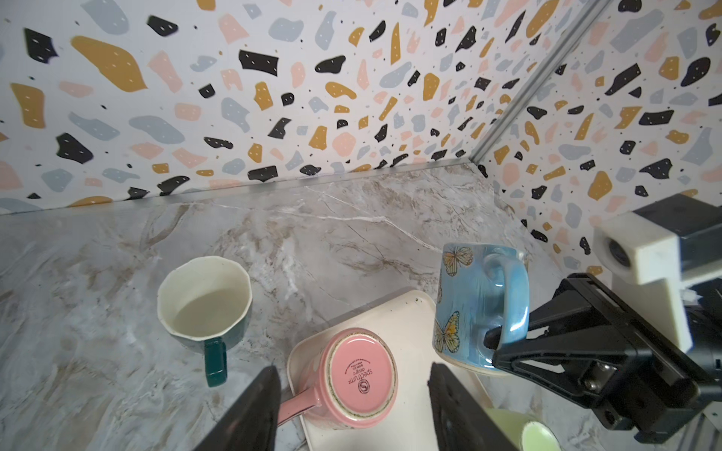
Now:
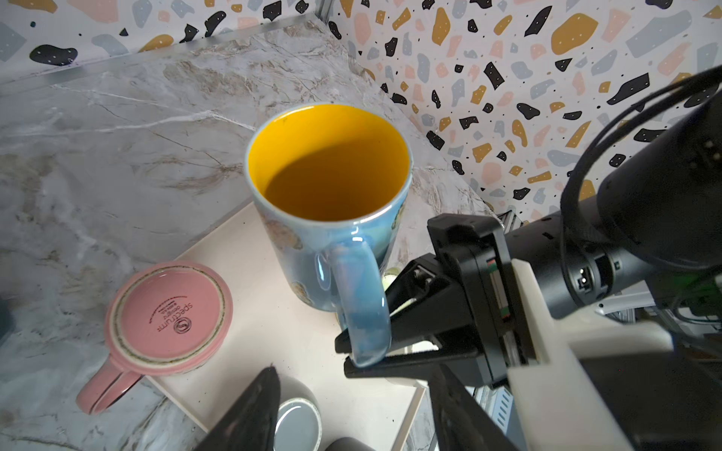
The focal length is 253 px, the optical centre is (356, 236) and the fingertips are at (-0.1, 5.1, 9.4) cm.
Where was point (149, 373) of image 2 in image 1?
[337, 416]
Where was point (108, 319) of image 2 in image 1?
[325, 359]
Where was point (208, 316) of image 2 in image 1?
[382, 387]
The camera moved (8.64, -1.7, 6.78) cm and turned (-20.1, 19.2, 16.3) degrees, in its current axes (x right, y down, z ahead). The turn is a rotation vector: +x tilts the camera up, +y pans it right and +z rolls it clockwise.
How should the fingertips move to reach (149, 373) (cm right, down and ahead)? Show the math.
Same point in image 1: (337, 416)
Lens distortion: small
Corrected for the turn = (337, 416) rotated by (20.1, -19.2, -16.3) degrees = (293, 321)
Shift in x = 293 - 149 = 144 px
Pixels from centre = 293 - 356 = -63 px
Depth = (focal length · move right - pixels from centre · move ahead) / shift = (253 · 8.64 - (-63) · 6.78) / 144 = (2185.92 - (-427.14)) / 144 = 2613.06 / 144 = 18.1 cm
Right of the camera ≈ -14.8 cm
Down from the camera ≈ 9.1 cm
Offset = (right, down, depth) - fingertips = (-14.8, 9.1, 18.1) - (-0.1, 5.1, 9.4) = (-14.7, 4.0, 8.7) cm
Between the fingers? no
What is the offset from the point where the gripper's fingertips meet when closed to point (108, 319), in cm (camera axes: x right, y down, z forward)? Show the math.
Same point in image 1: (325, 359)
Lens distortion: small
Corrected for the turn = (325, 359) rotated by (20.1, -19.2, -16.3) degrees = (265, 283)
Shift in x = 265 - 108 = 157 px
Pixels from centre = 265 - 356 = -91 px
Depth = (focal length · move right - pixels from centre · move ahead) / shift = (253 · 8.64 - (-91) · 6.78) / 157 = (2185.92 - (-616.98)) / 157 = 2802.9 / 157 = 17.9 cm
Right of the camera ≈ -17.6 cm
Down from the camera ≈ 5.4 cm
Offset = (right, down, depth) - fingertips = (-17.6, 5.4, 17.9) - (-0.1, 5.1, 9.4) = (-17.5, 0.3, 8.5) cm
Between the fingers? no
